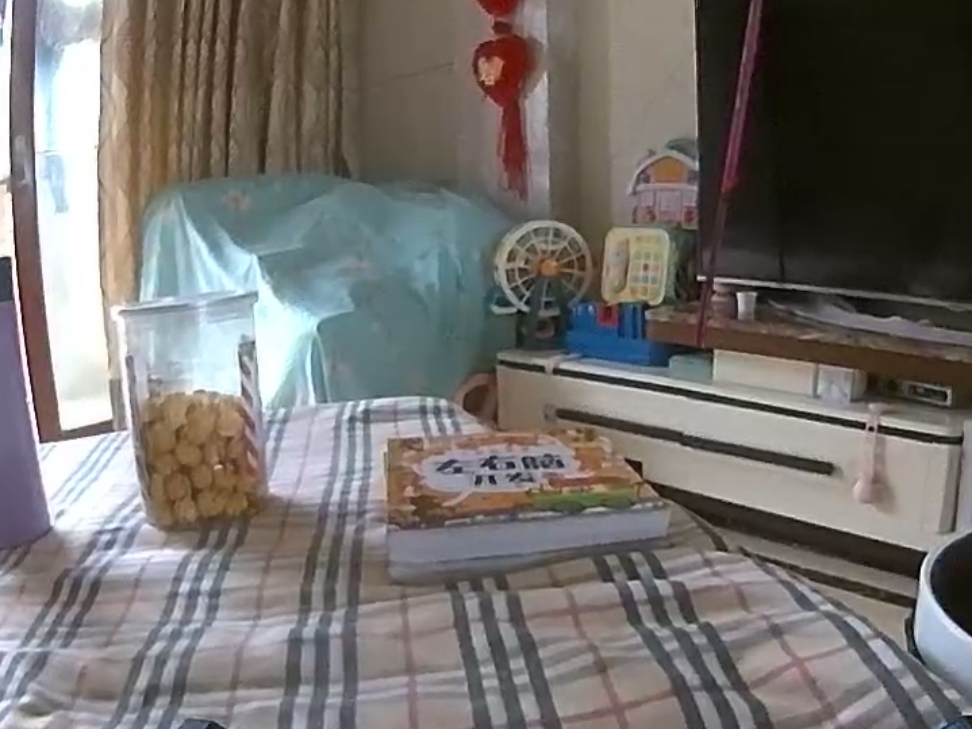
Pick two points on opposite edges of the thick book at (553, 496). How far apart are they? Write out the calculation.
Real span ≈ 15.7 cm
Edge pixels: (387, 509), (651, 490)
Span in pixels = √((651 - 387)² + (509 - 490)²) = 265 px
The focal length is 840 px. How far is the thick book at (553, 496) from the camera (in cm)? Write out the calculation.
Distance = focal length × real span / span in pixels = 840 × 15.7 / 265 = 49.8 cm
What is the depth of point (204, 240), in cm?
206.7
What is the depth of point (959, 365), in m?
1.37
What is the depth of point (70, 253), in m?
2.25
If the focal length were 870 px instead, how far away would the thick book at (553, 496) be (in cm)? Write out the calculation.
Distance = focal length × real span / span in pixels = 870 × 15.7 / 265 = 51.5 cm
